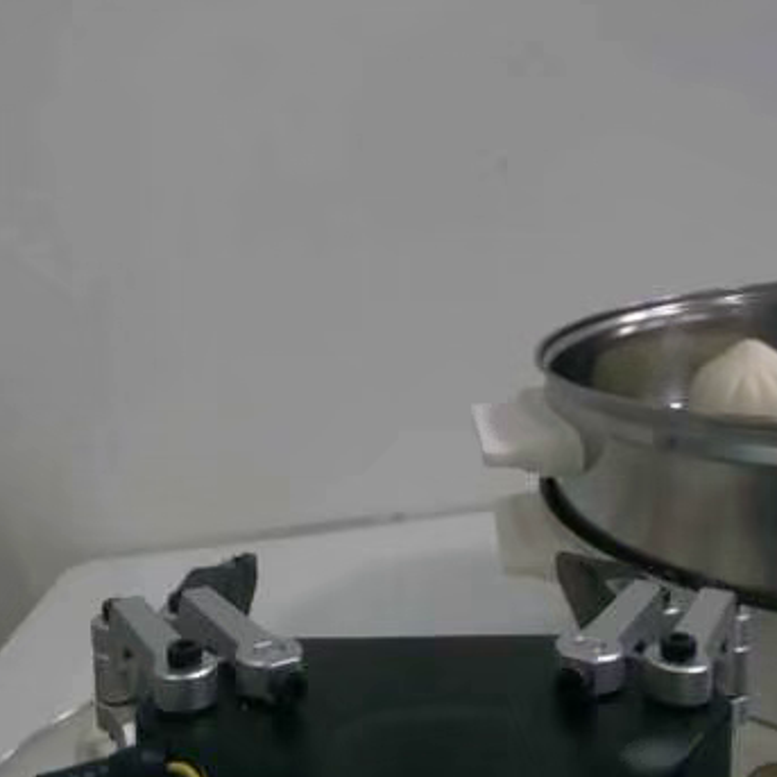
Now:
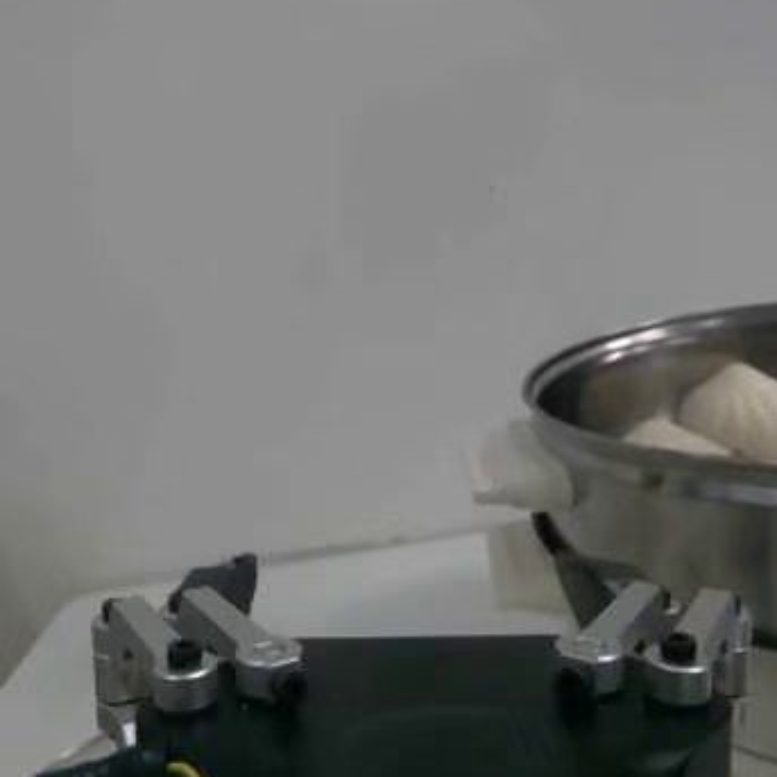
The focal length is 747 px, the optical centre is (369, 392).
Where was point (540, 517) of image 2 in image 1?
[549, 483]
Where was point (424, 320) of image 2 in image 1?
[433, 295]
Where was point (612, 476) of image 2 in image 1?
[625, 438]
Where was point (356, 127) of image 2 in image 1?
[371, 98]
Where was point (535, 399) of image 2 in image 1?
[548, 365]
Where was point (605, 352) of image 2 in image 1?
[619, 325]
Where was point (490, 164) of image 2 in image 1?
[504, 139]
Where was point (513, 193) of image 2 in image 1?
[526, 169]
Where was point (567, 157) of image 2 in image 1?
[583, 134]
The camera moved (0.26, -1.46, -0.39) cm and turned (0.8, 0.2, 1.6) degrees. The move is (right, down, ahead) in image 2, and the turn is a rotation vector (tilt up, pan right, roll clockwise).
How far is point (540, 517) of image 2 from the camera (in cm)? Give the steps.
Match in image 1: (549, 483)
Lens distortion: small
With the camera's turn undone = (549, 483) rotated by (-0.8, -0.2, -1.6) degrees = (549, 488)
Shift in y = 488 - 517 = -29 px
Pixels from centre = 488 - 392 = 96 px
Depth = (focal length * move down - pixels from centre * move ahead) / shift = (747 * (-1.46) - 96 * (-0.39)) / (-29) = (-1090.62 - (-37.44)) / (-29) = -1053.18 / (-29) = 36.3 cm
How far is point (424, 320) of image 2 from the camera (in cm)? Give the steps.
Match in image 1: (433, 295)
Lens distortion: small
With the camera's turn undone = (433, 295) rotated by (-0.8, -0.2, -1.6) degrees = (428, 304)
Shift in y = 304 - 320 = -16 px
Pixels from centre = 304 - 392 = -88 px
Depth = (focal length * move down - pixels from centre * move ahead) / shift = (747 * (-1.46) - (-88) * (-0.39)) / (-16) = (-1090.62 - 34.32) / (-16) = -1124.94 / (-16) = 70.3 cm
